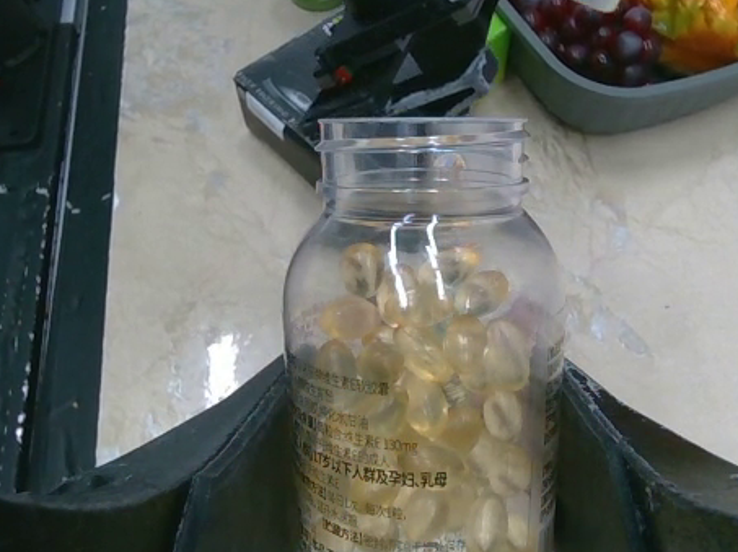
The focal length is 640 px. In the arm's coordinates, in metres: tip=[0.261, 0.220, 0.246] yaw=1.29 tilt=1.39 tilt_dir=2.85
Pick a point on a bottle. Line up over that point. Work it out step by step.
Bottle: pixel (426, 295)
Going straight down, the gripper lands at: (427, 365)
Offset right in the image ≈ -0.003 m
Offset up in the image ≈ -0.010 m, ignoring height (the point only appears above the landing spot because of the viewpoint)
Image right, in the arm's axes = (cos(yaw), sin(yaw)) = (cos(1.29), sin(1.29)) = (0.277, 0.961)
Image up, in the arm's axes = (-sin(yaw), cos(yaw)) = (-0.961, 0.277)
Move = offset right · image right + offset up · image up = -0.003 · (0.277, 0.961) + (-0.010) · (-0.961, 0.277) = (0.009, -0.006) m
Goal = tip + move = (0.261, 0.220) + (0.009, -0.006) = (0.270, 0.214) m
Distance to move = √(0.009² + (-0.006)²) = 0.011 m
Lined up before the move (within 0.02 m)? 0.011 < 0.02, so yes
